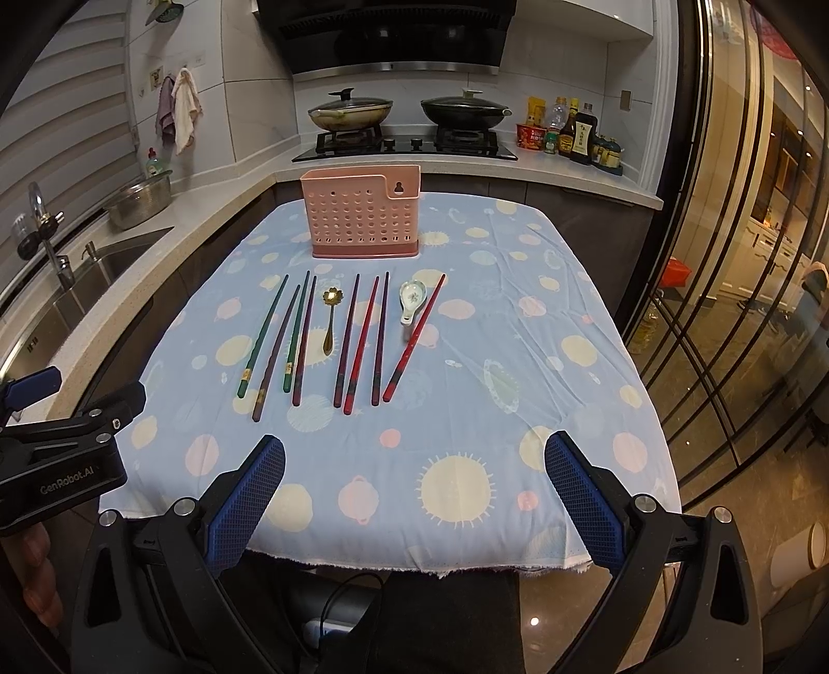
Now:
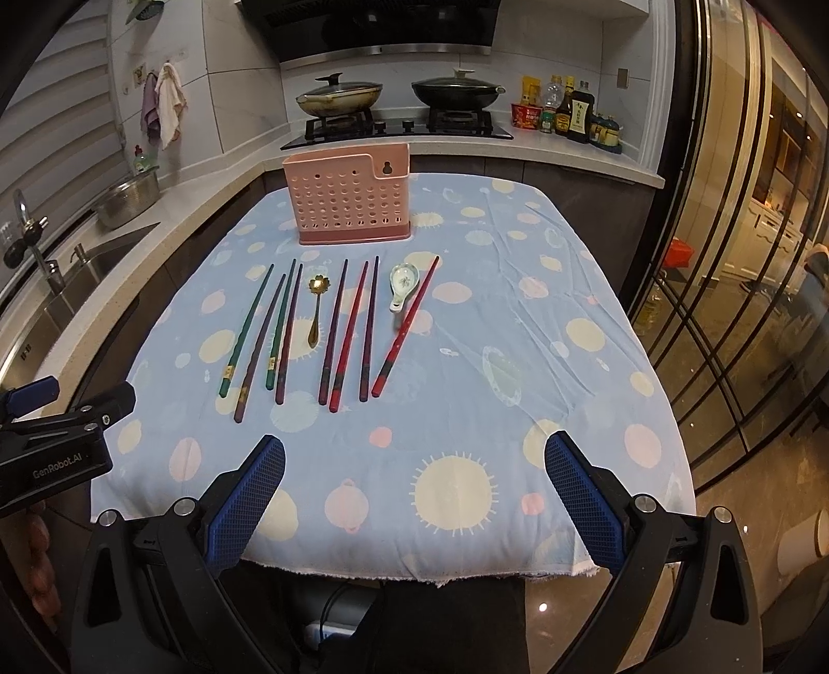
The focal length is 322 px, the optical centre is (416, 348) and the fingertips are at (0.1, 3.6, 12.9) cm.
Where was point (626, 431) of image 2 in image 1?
[614, 438]
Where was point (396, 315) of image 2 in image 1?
[405, 328]
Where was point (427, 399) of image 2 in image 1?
[432, 405]
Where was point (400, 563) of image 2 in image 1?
[406, 553]
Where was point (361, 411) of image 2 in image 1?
[372, 414]
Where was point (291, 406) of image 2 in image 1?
[307, 408]
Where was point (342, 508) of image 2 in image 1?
[354, 501]
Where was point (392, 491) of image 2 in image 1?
[400, 486]
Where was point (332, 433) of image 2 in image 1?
[345, 433]
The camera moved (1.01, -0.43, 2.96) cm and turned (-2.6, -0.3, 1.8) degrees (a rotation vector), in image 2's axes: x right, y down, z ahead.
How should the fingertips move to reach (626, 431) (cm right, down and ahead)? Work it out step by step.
Same point in image 1: (614, 438)
Lens distortion: too large to triangulate
Depth ≈ 25.8 cm
Right of the camera ≈ 20.5 cm
Down from the camera ≈ 8.1 cm
From the fingertips = (right, down, depth) - fingertips = (20.5, 8.1, 25.8) - (0.1, 3.6, 12.9) = (20.4, 4.5, 12.9) cm
Between the fingers? no
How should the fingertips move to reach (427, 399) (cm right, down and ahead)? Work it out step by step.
Same point in image 1: (432, 405)
Lens distortion: small
With the camera's turn undone = (432, 405) rotated by (2.6, 0.3, -1.8) degrees = (435, 390)
Shift in y = 390 - 399 = -9 px, too small to triangulate
Depth ≈ 29.2 cm
Right of the camera = (x - centre x) · depth / focal length = (427 - 416) · 29.2 / 322 = 1.0 cm
Down from the camera = (y - centre y) · depth / focal length = (399 - 348) · 29.2 / 322 = 4.6 cm
From the fingertips = (right, down, depth) - fingertips = (1.0, 4.6, 29.2) - (0.1, 3.6, 12.9) = (0.9, 1.0, 16.3) cm
Between the fingers? no
